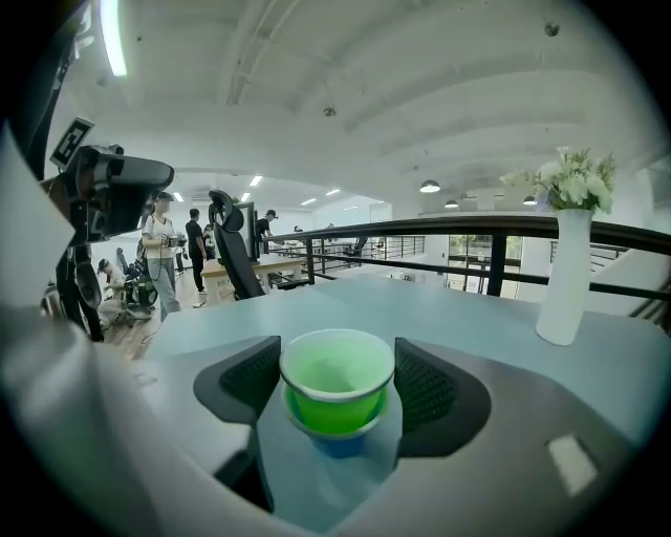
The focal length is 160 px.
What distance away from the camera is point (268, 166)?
2.70 m

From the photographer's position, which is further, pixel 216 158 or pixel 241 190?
pixel 241 190

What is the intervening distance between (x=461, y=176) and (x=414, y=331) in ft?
20.92

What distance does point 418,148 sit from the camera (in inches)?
140.41

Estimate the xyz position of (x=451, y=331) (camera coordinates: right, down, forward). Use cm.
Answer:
(23.8, 14.0, 27.4)

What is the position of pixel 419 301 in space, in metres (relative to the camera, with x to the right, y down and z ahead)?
(0.249, 0.111, 0.440)

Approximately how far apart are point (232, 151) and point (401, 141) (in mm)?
3955

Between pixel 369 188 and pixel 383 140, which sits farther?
pixel 369 188

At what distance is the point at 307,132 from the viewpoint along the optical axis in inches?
111.09

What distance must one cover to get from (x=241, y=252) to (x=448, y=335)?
86.3 cm

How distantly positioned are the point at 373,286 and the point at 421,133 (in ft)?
14.80

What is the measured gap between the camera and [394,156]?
4.16 m

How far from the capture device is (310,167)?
328.1 cm

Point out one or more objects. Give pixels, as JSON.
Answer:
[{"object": "green cup", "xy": [336, 391]}, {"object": "blue cup", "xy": [338, 446]}]

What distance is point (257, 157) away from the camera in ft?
8.15

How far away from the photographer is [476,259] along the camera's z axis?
5.80 metres

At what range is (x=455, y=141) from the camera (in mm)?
2902
